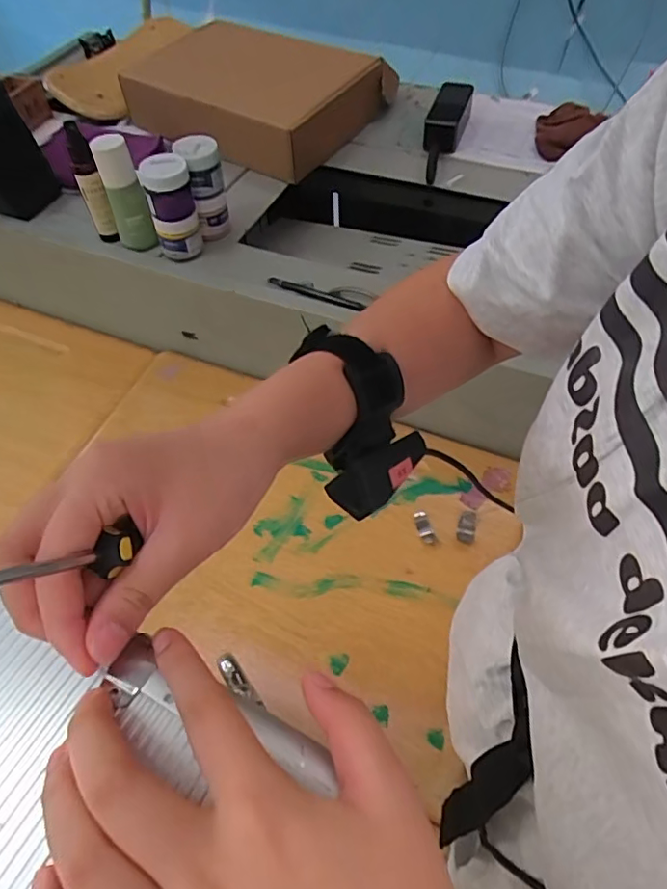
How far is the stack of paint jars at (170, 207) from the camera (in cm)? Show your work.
Endpoints: (155, 154), (191, 260)
Physical size ≈ 14.2 cm
Size in the image = √((191 - 155)² + (260 - 154)²) = 112 px
Focal length ≈ 550 px
Distance = focal length × physical size / size in the image = 550 × 14.2 / 112 = 69.7 cm
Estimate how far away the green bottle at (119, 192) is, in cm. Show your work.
Endpoints: (104, 134), (143, 251)
Physical size ≈ 15.7 cm
Size in the image = √((143 - 104)² + (251 - 134)²) = 123 px
Distance = focal length × physical size / size in the image = 550 × 15.7 / 123 = 70.2 cm
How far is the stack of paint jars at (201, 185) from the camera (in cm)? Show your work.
Endpoints: (190, 135), (226, 234)
Physical size ≈ 13.9 cm
Size in the image = √((226 - 190)² + (234 - 135)²) = 105 px
Distance = focal length × physical size / size in the image = 550 × 13.9 / 105 = 72.8 cm
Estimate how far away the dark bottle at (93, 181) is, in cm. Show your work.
Endpoints: (66, 121), (112, 243)
Physical size ≈ 16.7 cm
Size in the image = √((112 - 66)² + (243 - 121)²) = 130 px
Distance = focal length × physical size / size in the image = 550 × 16.7 / 130 = 70.7 cm
